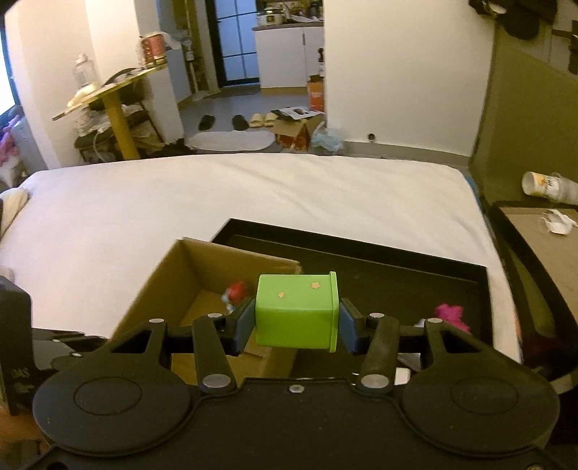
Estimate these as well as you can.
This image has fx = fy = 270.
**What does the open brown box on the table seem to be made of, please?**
It seems to be made of cardboard.

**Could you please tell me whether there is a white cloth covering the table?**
Yes, a white cloth covers the table.

**Let me know the depth of the cardboard box at 162,282. (Unit: m) Roughly is fine.**
0.28

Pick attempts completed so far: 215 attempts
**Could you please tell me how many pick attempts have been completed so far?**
So far, 215 pick attempts have been completed.

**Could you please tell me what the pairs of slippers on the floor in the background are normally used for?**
Wearing on the feet

